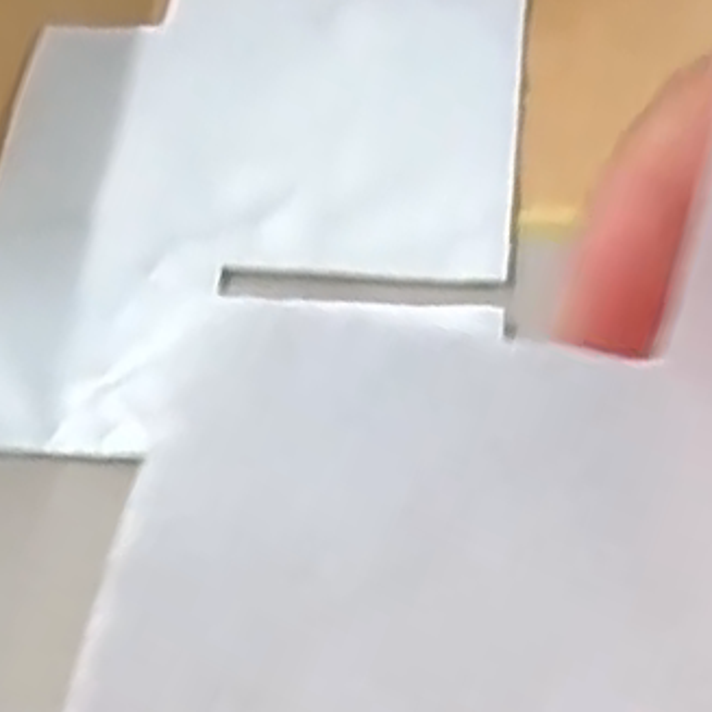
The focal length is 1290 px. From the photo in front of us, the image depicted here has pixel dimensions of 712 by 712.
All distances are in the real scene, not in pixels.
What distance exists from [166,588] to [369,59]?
0.37m

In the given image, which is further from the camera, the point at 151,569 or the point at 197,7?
the point at 197,7

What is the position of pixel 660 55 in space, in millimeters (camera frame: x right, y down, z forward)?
(108, -106, 469)

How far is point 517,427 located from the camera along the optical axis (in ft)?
0.40

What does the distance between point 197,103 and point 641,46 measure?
0.16 meters

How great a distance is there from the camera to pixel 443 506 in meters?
0.12

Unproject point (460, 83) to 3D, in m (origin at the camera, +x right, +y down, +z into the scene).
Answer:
(0.036, -0.093, 0.454)

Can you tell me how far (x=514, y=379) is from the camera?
12.3cm

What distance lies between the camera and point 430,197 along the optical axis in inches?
16.69

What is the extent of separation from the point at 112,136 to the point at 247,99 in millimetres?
48

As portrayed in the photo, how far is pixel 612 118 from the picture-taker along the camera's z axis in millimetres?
453

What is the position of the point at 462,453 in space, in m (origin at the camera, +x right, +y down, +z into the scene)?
(0.010, 0.009, 0.121)

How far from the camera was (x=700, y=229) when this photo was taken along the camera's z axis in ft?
0.43

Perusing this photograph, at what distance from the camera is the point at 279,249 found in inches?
16.49

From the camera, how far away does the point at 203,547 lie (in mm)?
115

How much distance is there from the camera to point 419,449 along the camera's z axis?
0.397 feet

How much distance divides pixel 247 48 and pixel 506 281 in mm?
135

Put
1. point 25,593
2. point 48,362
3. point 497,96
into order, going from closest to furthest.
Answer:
point 25,593
point 48,362
point 497,96

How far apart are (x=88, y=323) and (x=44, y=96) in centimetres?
10.1

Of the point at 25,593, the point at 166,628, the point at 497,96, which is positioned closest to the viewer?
the point at 166,628

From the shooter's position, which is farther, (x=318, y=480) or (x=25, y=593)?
(x=25, y=593)

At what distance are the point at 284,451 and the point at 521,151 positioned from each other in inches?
13.10
